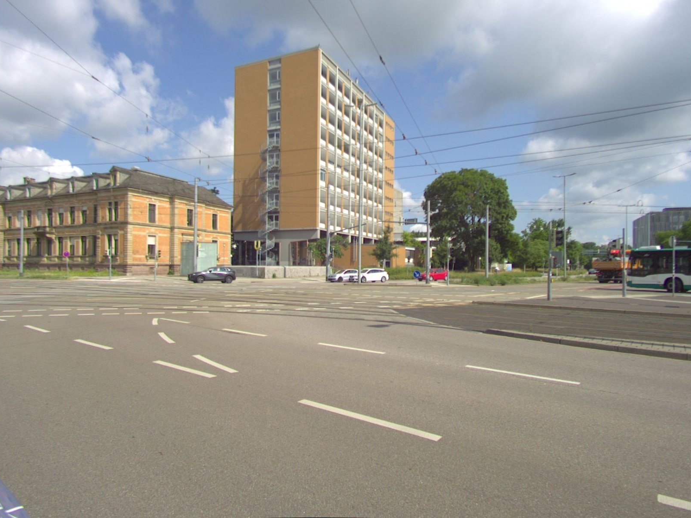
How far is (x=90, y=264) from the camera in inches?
2214

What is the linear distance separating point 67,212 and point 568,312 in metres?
64.1

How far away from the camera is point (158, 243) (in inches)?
2235

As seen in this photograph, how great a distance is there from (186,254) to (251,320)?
4344 centimetres

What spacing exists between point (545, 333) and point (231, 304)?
11.3m

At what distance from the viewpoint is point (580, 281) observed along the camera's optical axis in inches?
2038

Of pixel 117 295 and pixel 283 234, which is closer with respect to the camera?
pixel 117 295

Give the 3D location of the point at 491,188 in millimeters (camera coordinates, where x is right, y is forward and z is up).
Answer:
(25694, 77690, 12057)

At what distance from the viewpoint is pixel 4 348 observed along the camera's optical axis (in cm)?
736

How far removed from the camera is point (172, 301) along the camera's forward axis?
59.6 feet

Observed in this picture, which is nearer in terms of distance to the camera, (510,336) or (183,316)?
(510,336)

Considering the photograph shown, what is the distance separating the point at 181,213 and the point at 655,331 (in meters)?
58.0

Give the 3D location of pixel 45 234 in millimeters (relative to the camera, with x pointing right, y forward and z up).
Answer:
(-42328, 58382, 3379)

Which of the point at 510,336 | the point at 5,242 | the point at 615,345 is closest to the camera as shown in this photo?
the point at 615,345

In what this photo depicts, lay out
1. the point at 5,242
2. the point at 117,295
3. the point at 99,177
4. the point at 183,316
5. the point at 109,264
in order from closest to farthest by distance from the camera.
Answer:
the point at 183,316, the point at 117,295, the point at 109,264, the point at 99,177, the point at 5,242

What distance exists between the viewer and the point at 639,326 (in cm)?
1242

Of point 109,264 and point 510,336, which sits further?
point 109,264

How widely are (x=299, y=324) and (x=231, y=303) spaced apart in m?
7.58

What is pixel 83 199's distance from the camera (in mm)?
57105

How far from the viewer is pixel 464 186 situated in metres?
80.8

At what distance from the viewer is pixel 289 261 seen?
248 feet

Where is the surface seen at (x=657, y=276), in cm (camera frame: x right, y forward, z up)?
(2086, 3017, -112)

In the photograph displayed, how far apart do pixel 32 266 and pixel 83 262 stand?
11.9 meters
